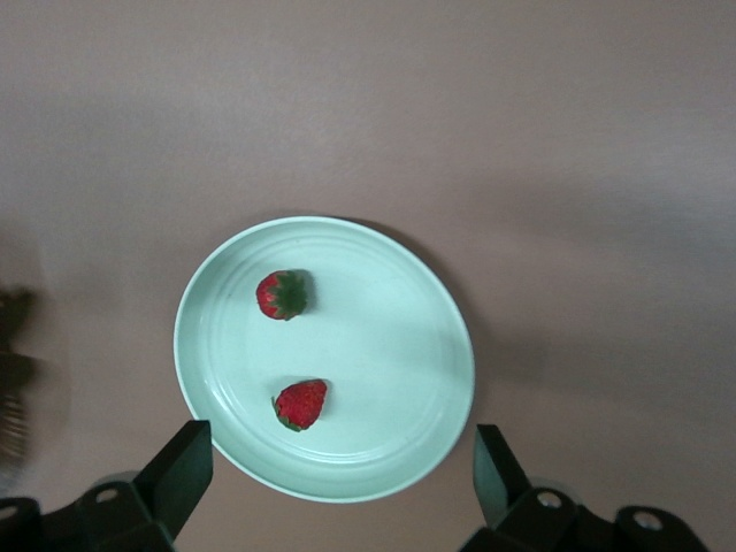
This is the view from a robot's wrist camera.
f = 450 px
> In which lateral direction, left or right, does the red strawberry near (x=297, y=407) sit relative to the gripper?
Left.
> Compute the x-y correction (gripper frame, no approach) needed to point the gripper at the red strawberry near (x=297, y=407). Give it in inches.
1.5 in to the left, then 1.2 in down.
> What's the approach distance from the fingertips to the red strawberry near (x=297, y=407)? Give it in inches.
4.8 in.
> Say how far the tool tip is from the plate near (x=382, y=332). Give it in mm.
132 mm.
